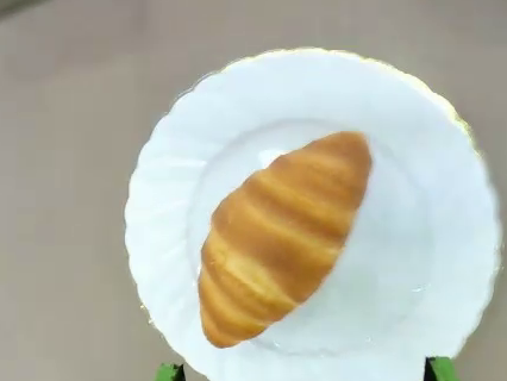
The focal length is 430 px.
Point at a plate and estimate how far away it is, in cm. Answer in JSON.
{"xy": [406, 292], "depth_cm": 24.6}
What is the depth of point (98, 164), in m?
0.262
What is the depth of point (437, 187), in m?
0.224
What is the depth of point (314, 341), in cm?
26.5
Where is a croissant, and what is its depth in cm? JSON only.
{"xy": [279, 230], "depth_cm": 20.7}
